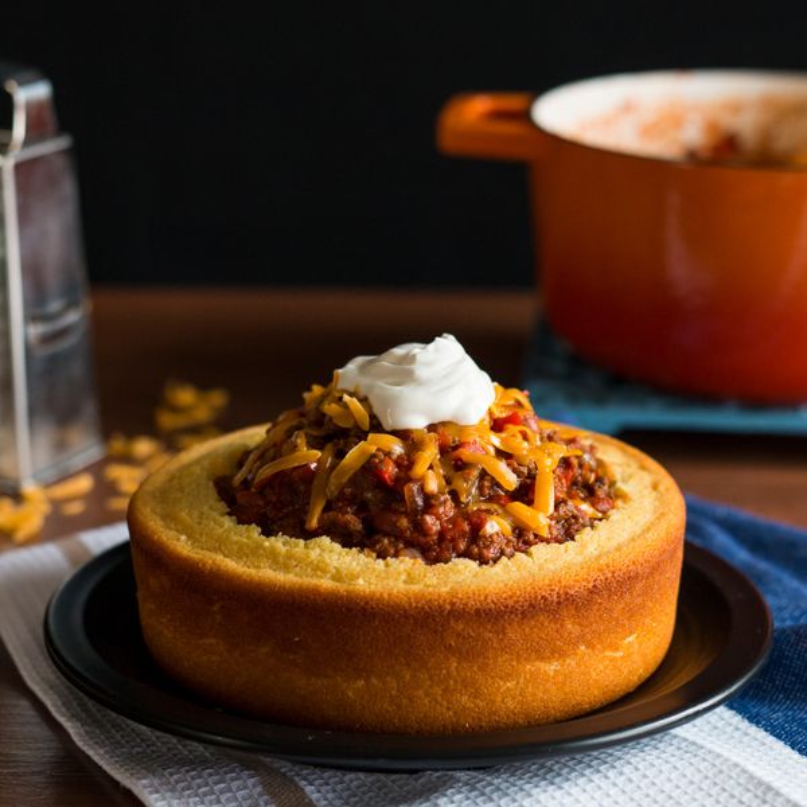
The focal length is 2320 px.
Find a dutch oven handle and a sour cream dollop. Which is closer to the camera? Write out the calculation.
Dutch oven handle: at (490, 127), depth ~ 136.7 cm
Sour cream dollop: at (421, 385), depth ~ 90.0 cm
Comparison: 90.0 < 136.7
Answer: sour cream dollop
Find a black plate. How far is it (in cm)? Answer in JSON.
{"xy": [647, 710], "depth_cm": 85.1}
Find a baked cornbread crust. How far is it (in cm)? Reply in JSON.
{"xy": [404, 608], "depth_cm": 84.4}
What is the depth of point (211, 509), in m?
0.92
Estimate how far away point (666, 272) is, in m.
1.28
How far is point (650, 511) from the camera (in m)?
0.93
